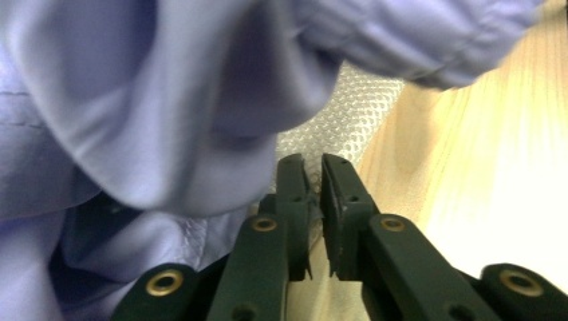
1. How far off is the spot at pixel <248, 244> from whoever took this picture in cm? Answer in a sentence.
It's 6.3 cm away.
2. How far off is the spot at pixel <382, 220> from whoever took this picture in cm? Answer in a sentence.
It's 6.9 cm away.
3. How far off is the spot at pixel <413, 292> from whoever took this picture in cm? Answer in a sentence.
It's 4.9 cm away.
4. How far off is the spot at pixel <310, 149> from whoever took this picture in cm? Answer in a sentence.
It's 11.0 cm away.
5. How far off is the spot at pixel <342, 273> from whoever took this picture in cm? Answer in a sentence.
It's 7.8 cm away.
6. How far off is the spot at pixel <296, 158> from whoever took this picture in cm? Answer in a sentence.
It's 10.0 cm away.
